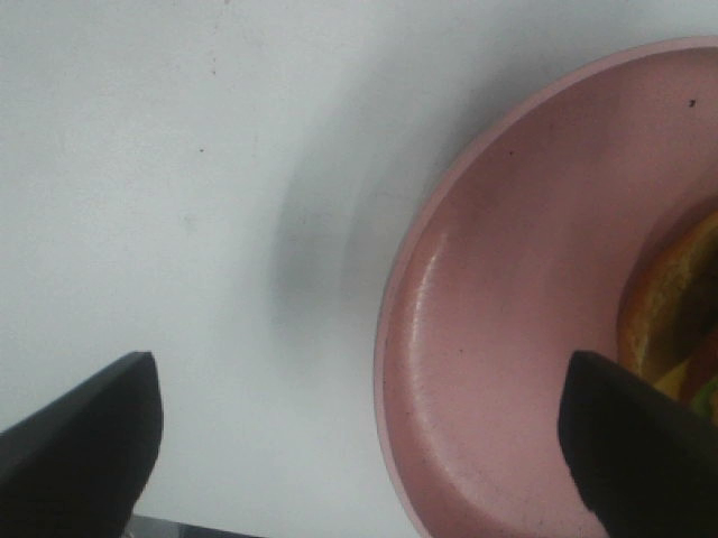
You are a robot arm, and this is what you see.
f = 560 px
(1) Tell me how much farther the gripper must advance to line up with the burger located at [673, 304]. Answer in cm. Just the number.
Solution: 6.3
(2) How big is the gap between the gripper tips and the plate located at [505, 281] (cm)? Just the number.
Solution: 9.8
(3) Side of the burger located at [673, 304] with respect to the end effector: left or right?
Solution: right
